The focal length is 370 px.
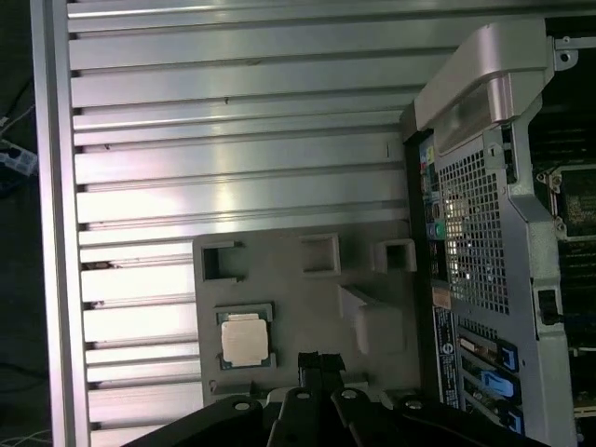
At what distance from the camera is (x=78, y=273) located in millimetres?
367

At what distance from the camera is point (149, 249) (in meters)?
0.371

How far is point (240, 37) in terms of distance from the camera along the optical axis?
0.381 metres

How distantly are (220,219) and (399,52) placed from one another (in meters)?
0.255

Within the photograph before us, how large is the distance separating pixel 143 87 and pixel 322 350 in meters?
0.323

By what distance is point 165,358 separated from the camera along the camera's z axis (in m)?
0.367

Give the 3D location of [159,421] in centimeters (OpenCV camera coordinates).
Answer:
(-13.8, 19.3, 36.4)

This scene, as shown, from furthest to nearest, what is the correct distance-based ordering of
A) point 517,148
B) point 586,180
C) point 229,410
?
1. point 586,180
2. point 517,148
3. point 229,410

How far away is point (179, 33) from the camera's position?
379 mm

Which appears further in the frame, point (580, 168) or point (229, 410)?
point (580, 168)

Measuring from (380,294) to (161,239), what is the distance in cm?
22.7

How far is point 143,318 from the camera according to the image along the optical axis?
367mm

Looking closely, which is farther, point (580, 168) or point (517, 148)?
point (580, 168)

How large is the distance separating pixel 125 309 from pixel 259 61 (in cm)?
28.8

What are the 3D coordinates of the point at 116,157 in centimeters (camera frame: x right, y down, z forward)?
(-18.4, -7.2, 37.3)

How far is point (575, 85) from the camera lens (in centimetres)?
29.6

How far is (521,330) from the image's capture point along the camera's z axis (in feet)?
0.721

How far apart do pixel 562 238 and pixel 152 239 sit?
0.409 metres

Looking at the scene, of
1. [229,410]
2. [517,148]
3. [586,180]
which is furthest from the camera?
[586,180]

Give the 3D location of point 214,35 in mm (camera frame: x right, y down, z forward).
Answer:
(-87, -200, 380)

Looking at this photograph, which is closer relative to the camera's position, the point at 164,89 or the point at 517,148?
the point at 517,148

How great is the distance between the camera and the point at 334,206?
0.377 metres

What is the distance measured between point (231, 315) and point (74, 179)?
8.43 inches
